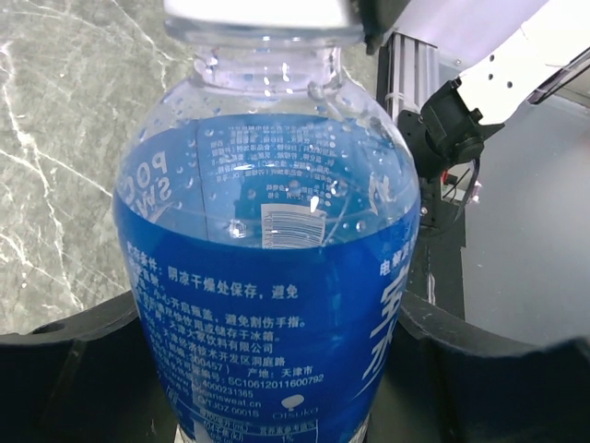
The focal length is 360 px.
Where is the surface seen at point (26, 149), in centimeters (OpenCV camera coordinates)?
(-30.6, -8.4, 40.8)

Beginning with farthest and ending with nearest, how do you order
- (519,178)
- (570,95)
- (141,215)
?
(570,95)
(519,178)
(141,215)

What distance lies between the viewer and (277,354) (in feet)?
0.200

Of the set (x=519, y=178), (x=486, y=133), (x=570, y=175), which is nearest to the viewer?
(x=486, y=133)

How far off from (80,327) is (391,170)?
6.9 cm

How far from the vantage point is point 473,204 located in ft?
1.814

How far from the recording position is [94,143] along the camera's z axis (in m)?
0.433

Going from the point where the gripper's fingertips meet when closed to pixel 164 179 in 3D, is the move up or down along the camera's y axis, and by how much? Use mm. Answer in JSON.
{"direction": "up", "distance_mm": 25}

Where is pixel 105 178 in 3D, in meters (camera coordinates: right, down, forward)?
(-0.220, -0.053, 0.420)

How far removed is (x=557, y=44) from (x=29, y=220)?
556 millimetres

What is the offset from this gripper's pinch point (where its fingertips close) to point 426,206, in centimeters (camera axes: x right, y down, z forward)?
(19.7, -4.3, 36.9)

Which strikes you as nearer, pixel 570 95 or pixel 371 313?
pixel 371 313

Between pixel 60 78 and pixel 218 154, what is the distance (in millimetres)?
519

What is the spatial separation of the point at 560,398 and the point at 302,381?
4.3 centimetres

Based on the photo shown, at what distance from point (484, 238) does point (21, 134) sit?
623 millimetres

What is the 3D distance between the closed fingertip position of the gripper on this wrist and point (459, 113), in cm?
36.5

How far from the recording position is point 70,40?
48.2 cm

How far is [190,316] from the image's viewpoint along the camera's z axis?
59mm

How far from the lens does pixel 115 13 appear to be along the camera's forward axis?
1.709ft

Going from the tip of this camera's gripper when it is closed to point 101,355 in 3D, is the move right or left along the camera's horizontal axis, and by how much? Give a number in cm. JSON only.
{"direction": "left", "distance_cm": 1.9}

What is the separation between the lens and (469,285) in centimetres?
49.1

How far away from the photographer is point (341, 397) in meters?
0.081

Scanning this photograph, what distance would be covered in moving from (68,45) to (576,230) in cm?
81.9

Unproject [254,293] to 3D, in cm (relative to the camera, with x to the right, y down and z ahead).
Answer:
(-0.6, 1.1, 5.5)

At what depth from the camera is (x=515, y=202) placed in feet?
1.898

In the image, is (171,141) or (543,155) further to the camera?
(543,155)

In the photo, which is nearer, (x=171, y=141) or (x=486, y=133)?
(x=171, y=141)
